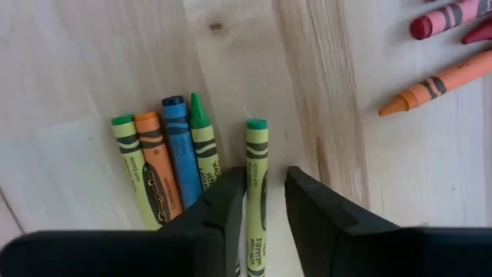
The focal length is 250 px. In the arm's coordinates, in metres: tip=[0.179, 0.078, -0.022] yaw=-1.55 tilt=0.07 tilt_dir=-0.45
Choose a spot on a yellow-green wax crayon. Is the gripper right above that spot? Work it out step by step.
Yellow-green wax crayon: at (256, 165)
Where the gripper would land: (268, 180)
Error right in the image ≈ -0.006 m
Error up in the image ≈ 0.011 m
Image right, in the arm's axes = (cos(yaw), sin(yaw)) = (cos(-1.55), sin(-1.55)) = (0.021, -1.000)
Image up, in the arm's axes = (-sin(yaw), cos(yaw)) = (1.000, 0.021)
Move = error right × image right + error up × image up = -0.006 × (0.021, -1.000) + 0.011 × (1.000, 0.021) = (0.011, 0.006) m
Target = tip + move = (0.179, 0.078) + (0.011, 0.006) = (0.190, 0.084) m
Distance to move = √(0.011² + 0.006²) = 0.013 m
Lined up (within 0.02 m)? 0.013 < 0.02, so yes
